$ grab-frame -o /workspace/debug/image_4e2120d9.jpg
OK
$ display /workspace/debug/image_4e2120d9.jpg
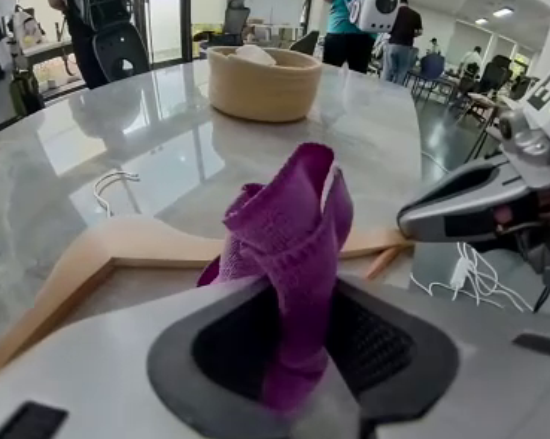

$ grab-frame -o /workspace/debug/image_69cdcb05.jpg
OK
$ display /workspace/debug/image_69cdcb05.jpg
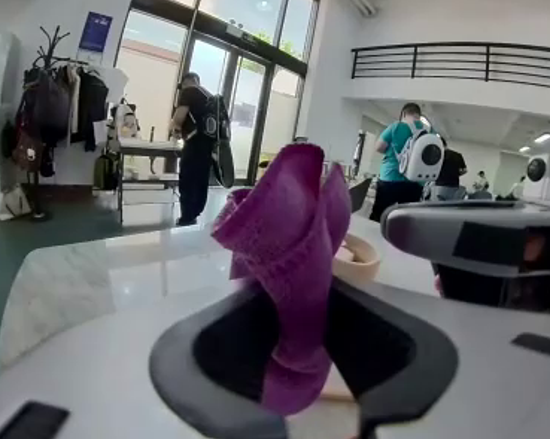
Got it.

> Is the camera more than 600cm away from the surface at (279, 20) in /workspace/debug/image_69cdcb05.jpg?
No
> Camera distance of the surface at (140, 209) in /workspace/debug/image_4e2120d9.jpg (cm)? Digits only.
20.2
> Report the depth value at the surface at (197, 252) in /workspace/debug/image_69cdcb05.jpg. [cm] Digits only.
57.0
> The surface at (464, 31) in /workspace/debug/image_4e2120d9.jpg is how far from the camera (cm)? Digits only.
327.0
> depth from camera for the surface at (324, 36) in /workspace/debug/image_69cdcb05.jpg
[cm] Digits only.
376.0
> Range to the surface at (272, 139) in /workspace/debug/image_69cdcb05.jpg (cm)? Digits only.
434.6
